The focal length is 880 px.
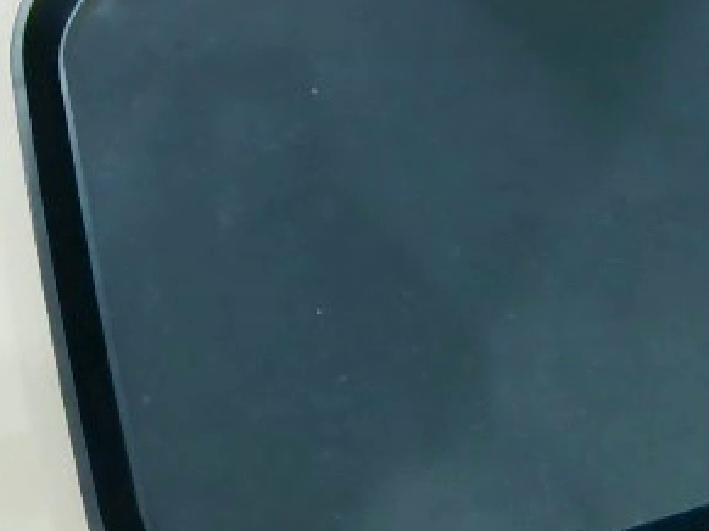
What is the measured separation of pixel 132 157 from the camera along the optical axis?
0.944 feet

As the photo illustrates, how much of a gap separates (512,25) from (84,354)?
0.189m

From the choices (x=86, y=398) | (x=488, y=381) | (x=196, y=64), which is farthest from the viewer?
(x=196, y=64)

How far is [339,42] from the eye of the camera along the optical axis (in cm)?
30.5

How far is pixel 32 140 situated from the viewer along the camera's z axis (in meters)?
0.274

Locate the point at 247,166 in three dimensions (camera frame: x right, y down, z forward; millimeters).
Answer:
(-35, -33, 290)

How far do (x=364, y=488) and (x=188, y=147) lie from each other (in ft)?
0.411

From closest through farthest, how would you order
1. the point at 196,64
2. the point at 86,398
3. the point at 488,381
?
1. the point at 86,398
2. the point at 488,381
3. the point at 196,64

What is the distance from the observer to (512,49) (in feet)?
1.016

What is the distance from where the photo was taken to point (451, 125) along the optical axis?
0.983 feet

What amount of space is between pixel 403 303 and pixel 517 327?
0.038 meters

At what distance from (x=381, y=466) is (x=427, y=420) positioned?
0.068 ft

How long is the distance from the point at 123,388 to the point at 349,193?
0.097 metres

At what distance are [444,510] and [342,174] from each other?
0.114m

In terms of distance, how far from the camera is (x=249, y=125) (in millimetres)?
294

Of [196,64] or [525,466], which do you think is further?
[196,64]

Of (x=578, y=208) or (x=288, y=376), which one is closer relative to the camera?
(x=288, y=376)

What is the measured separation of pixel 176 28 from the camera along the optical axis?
0.302m

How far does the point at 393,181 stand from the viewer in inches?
11.52

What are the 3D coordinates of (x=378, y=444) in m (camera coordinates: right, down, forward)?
(0.008, 0.055, 0.270)

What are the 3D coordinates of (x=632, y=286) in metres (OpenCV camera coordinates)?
(0.094, 0.006, 0.290)

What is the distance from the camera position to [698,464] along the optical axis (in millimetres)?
276

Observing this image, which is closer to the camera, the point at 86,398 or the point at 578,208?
the point at 86,398
